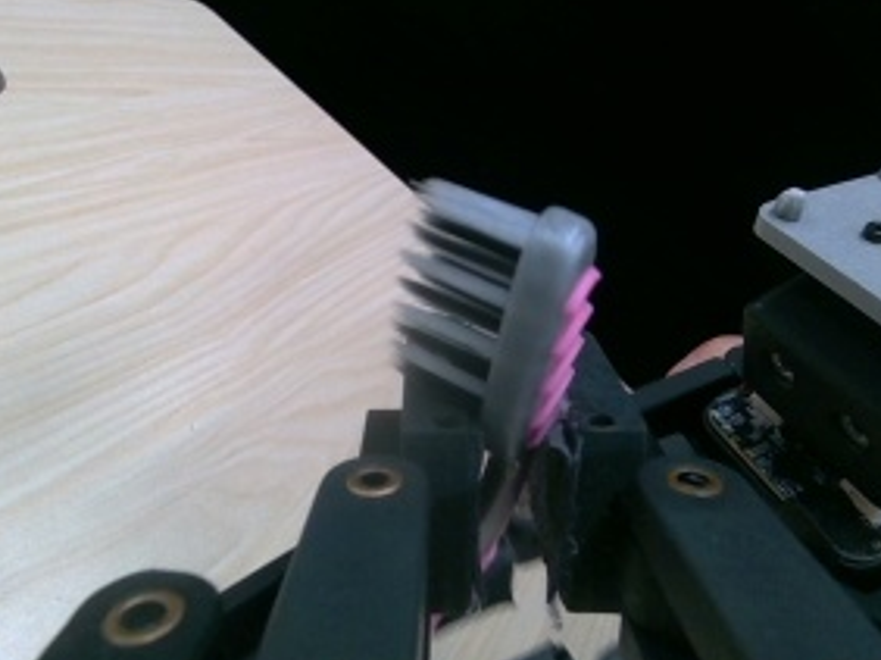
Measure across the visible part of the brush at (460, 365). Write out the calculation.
Actual size ~ 2.3 cm
Endpoints: (396, 357), (570, 380)
Size in the image = sqrt((570 - 396)**2 + (380 - 357)**2) = 176 px
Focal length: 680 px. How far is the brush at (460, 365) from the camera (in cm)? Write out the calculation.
Depth = focal length * actual size / size in the image = 680 * 2.3 / 176 = 8.9 cm
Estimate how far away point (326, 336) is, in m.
0.369
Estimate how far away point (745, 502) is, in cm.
6.8
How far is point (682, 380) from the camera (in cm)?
17.5
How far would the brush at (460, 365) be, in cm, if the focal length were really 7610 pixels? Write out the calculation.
Depth = focal length * actual size / size in the image = 7610 * 2.3 / 176 = 99.4 cm
